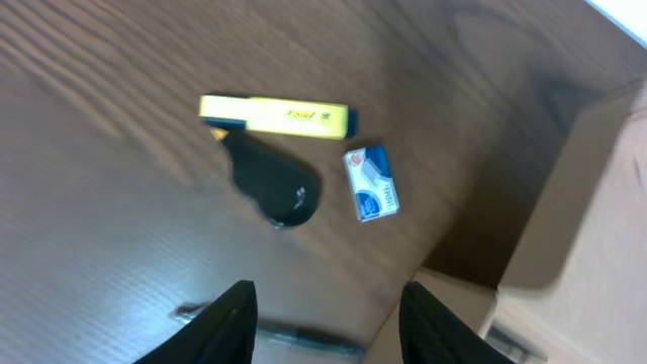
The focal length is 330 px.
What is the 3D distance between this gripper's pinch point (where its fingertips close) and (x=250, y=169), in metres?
0.160

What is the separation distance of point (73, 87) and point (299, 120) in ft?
0.554

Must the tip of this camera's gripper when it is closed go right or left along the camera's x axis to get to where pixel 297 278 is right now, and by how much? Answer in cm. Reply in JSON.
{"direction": "left", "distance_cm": 2.1}

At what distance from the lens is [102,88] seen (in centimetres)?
24.3

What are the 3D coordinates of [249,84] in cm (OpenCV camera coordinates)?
(-6.1, -7.7, 25.9)

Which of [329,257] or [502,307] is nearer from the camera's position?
[502,307]

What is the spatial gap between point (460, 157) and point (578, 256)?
0.127 metres

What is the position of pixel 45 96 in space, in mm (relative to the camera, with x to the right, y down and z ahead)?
(-204, -63, 236)

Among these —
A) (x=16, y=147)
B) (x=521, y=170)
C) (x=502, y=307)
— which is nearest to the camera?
(x=502, y=307)

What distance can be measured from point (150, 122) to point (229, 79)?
6.8 centimetres

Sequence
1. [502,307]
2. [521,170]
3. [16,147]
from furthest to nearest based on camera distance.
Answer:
[521,170], [16,147], [502,307]

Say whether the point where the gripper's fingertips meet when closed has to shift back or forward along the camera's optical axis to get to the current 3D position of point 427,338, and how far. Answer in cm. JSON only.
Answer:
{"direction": "back", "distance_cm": 2.5}

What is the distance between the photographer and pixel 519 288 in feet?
0.576

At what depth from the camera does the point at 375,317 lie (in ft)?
0.851

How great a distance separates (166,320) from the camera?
9.31 inches

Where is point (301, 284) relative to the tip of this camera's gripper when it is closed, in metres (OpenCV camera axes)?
(-0.018, 0.045, 0.158)

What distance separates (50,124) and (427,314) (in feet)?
0.935

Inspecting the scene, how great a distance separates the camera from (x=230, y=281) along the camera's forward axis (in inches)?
9.66

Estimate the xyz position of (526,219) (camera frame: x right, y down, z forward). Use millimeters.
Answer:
(175, 33, 286)

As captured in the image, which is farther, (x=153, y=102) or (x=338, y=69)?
(x=338, y=69)

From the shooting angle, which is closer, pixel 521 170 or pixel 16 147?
pixel 16 147

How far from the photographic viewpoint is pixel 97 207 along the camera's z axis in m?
0.236

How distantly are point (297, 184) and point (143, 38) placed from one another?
0.164m

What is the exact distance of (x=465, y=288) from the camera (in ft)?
0.680

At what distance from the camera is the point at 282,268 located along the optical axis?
0.252 meters

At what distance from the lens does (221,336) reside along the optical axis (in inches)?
2.68

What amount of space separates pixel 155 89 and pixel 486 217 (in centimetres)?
28.8
